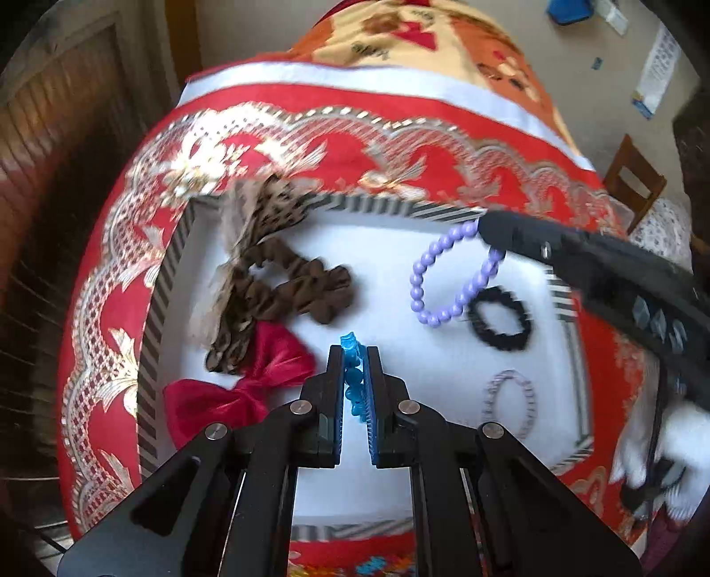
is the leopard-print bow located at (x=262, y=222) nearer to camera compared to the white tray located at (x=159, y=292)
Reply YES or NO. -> NO
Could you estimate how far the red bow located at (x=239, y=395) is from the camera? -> 14.0cm
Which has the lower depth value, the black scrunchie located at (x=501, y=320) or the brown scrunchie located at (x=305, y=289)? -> The brown scrunchie
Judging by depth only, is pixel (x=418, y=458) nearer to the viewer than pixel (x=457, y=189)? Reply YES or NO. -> YES
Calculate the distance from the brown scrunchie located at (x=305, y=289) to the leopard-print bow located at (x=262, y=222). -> 5.7cm
